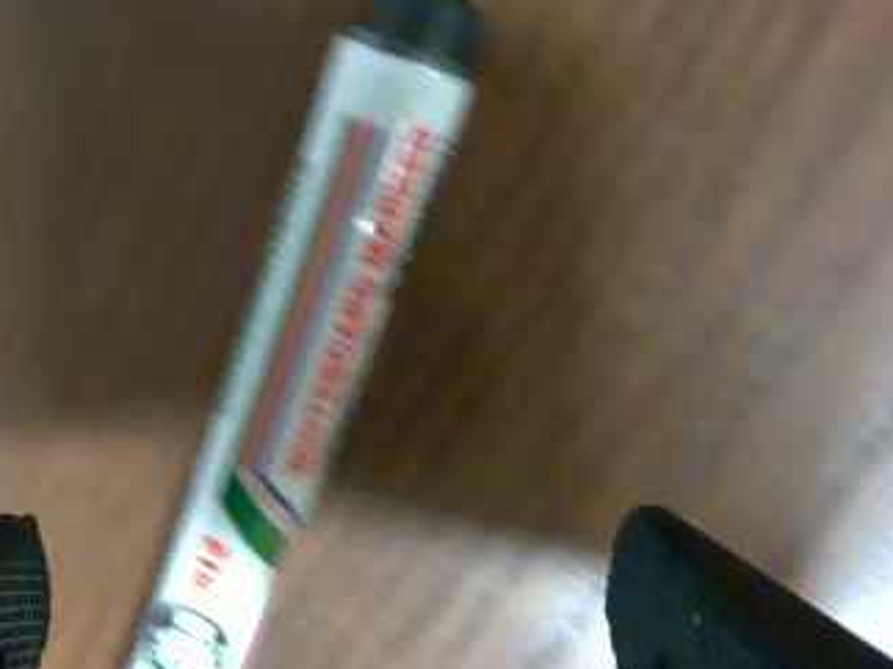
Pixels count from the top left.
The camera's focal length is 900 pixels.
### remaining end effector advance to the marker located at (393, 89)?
1.0 in in the pointing direction.

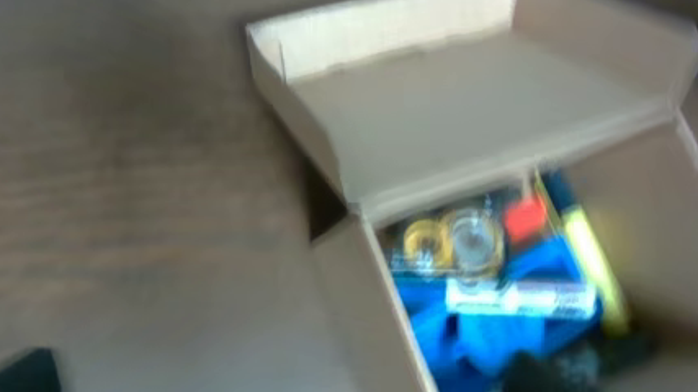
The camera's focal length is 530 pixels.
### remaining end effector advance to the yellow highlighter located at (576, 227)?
9.0 in in the pointing direction.

